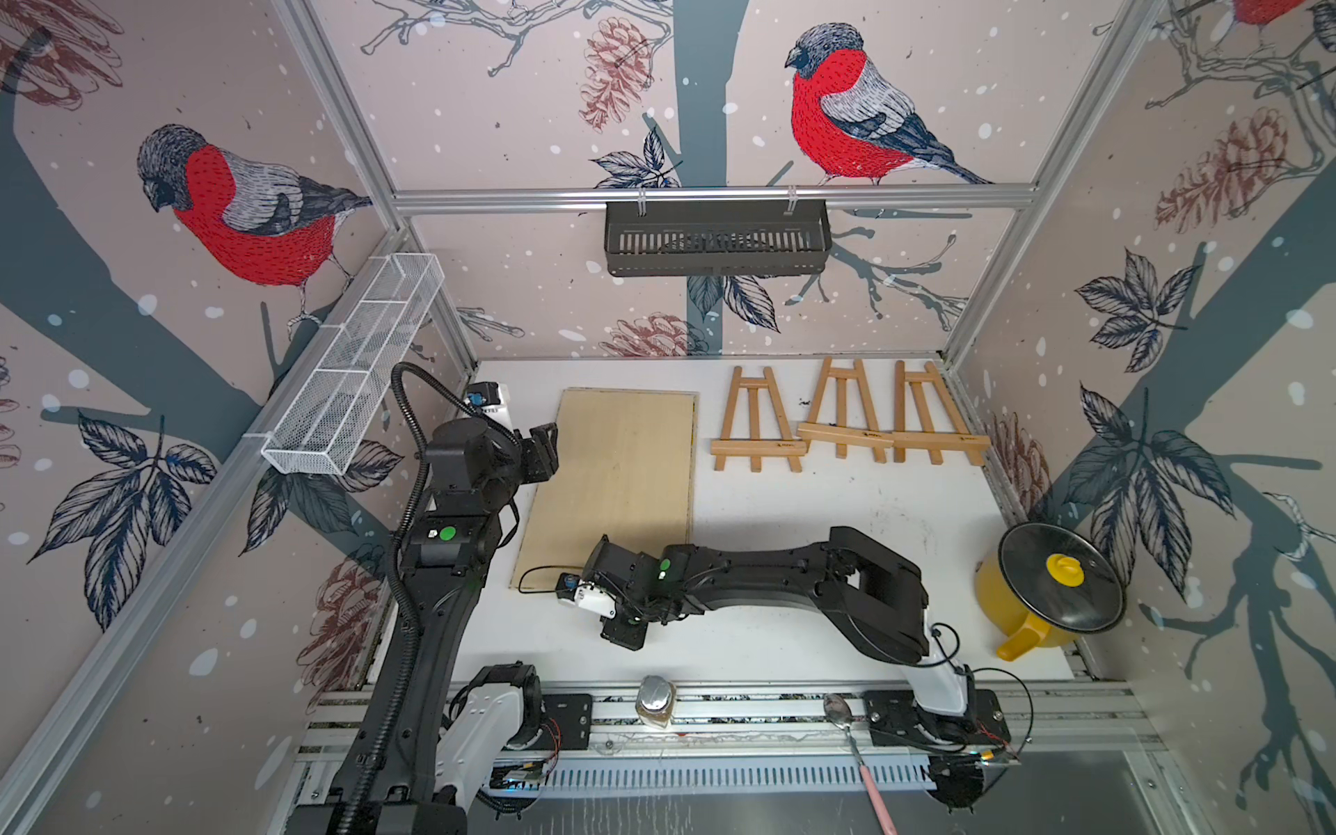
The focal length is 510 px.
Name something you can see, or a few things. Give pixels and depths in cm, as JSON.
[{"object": "black hanging basket", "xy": [640, 243], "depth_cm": 95.3}, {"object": "white wire mesh basket", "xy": [315, 433], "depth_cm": 70.7}, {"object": "pink handled spoon", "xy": [838, 708], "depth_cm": 76.9}]
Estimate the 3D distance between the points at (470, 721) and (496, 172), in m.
0.855
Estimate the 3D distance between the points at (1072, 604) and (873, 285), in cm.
69.3
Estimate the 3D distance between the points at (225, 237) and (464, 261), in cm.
45.7
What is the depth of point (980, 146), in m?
0.895
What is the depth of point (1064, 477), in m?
0.880
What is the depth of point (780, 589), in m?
0.527
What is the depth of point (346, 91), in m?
0.801
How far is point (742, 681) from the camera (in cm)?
79.9
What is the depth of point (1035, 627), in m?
0.729
